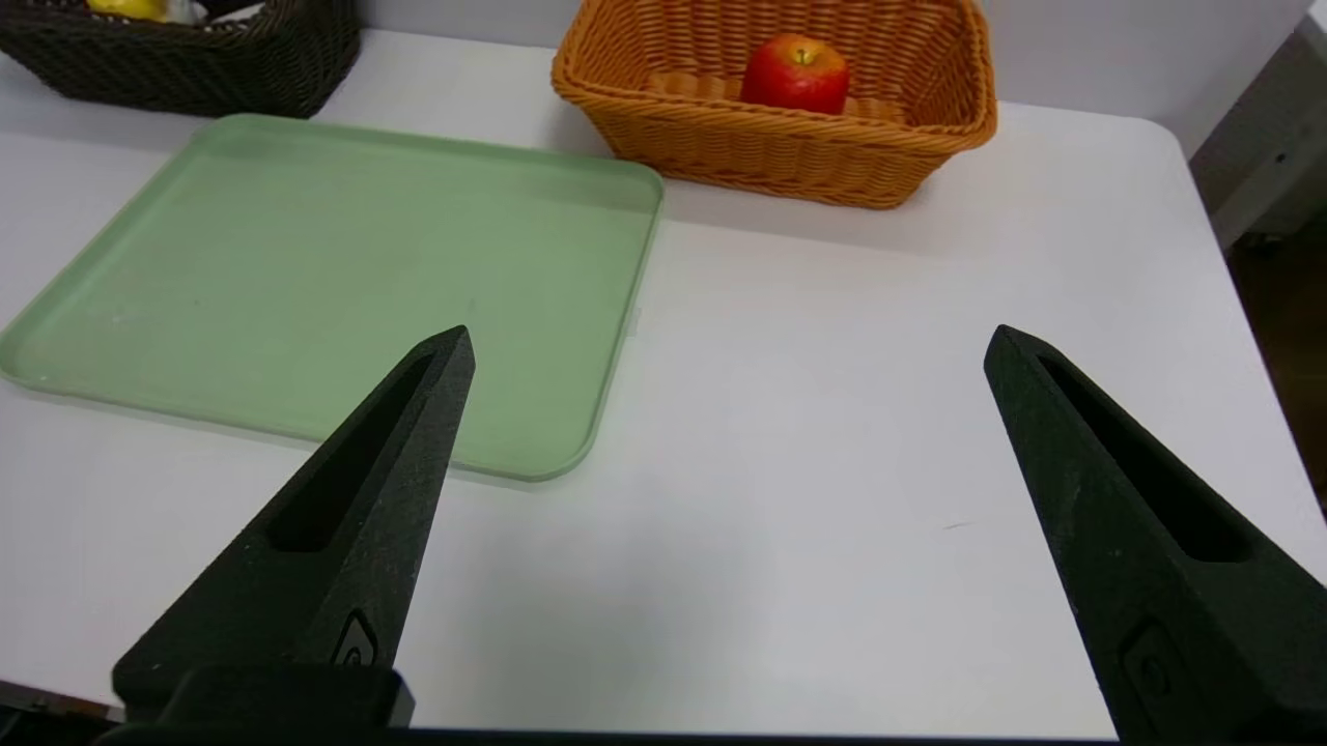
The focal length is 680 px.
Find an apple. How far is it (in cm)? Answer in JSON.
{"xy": [795, 72], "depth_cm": 45.8}
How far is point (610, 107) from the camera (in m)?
0.431
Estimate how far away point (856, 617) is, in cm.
33.2
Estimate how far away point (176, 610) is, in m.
0.064
